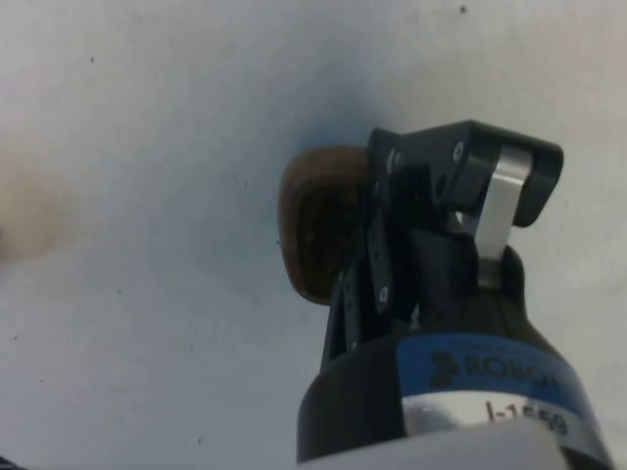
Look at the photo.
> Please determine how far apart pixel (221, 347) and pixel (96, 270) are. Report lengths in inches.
Approximately 5 inches
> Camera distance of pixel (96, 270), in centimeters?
Approximately 41 centimeters
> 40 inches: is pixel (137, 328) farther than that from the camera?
No
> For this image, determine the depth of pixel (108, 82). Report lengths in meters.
Approximately 0.30 meters
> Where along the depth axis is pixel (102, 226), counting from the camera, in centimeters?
Approximately 38 centimeters
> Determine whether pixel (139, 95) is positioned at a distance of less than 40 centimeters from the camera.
Yes
